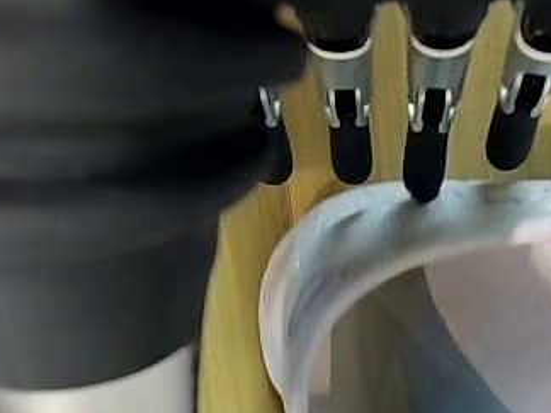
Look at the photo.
### Which object, the surface at (87, 152) or the surface at (446, 75), has more distance to the camera?
the surface at (446, 75)

### In this picture, how far from the camera is the surface at (426, 94)?
133 millimeters

### Checking: how far is the surface at (87, 152) from the surface at (208, 243)?
20 millimeters

### Distance of the surface at (511, 228) from the lens?
138 millimeters

### Okay, the surface at (208, 243) versus the surface at (329, 272): which one's closer to the camera?
the surface at (208, 243)

